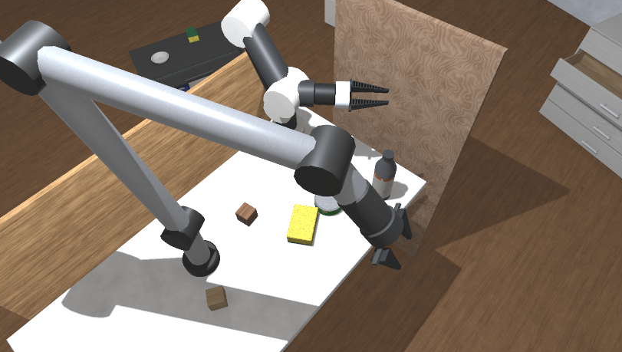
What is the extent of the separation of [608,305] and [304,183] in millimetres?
2013

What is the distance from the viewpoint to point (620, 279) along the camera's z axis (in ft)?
6.457

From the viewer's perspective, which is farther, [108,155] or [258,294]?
[258,294]

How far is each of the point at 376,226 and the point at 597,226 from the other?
6.813ft

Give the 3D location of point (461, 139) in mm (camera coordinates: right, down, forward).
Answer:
(489, -120, 1311)

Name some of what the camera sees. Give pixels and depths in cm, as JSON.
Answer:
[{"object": "bottle", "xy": [384, 174], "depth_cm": 108.0}, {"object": "cube", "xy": [246, 214], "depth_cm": 112.4}, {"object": "block", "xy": [216, 298], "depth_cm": 98.8}, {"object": "sponge", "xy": [302, 225], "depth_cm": 110.9}]

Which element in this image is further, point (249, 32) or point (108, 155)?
point (249, 32)

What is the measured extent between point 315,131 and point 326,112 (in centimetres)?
211.4

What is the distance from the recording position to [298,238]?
1086 mm

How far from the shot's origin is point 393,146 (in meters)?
1.582

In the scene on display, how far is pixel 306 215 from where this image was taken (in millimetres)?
1125

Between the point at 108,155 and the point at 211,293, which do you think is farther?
the point at 211,293

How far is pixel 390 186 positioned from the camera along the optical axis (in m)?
1.137

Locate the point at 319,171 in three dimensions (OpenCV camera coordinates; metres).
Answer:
(0.012, -0.006, 0.551)

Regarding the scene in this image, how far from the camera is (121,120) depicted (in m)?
2.682

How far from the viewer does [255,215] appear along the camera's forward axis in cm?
115.4

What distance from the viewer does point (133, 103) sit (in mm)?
558

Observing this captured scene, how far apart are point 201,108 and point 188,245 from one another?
0.445m
